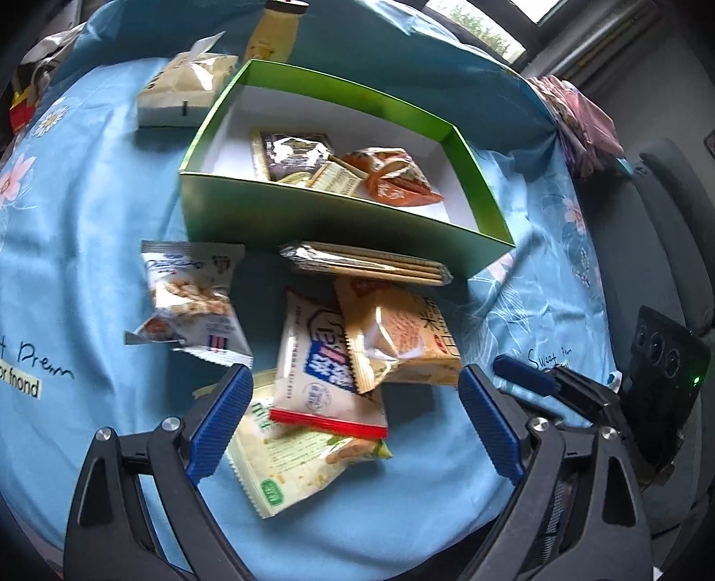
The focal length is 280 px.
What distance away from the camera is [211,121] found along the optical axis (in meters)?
0.14

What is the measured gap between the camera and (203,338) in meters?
0.13

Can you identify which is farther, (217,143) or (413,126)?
(413,126)

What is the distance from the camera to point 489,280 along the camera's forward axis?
28.2 centimetres

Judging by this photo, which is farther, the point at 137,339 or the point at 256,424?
the point at 256,424

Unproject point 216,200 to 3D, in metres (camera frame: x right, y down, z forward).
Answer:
(-0.084, -0.054, 0.138)

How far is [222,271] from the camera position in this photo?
0.15m

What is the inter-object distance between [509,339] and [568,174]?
0.61m

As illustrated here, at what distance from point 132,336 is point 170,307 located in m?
0.03

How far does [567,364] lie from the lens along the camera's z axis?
322 mm

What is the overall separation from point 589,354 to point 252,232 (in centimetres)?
60.8

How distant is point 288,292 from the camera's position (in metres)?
0.18

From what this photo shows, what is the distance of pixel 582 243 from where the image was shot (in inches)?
20.22

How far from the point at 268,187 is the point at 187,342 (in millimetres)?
94

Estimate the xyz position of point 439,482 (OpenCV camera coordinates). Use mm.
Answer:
(62, 146, 168)

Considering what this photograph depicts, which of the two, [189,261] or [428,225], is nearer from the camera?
[189,261]

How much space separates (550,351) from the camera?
0.30 meters
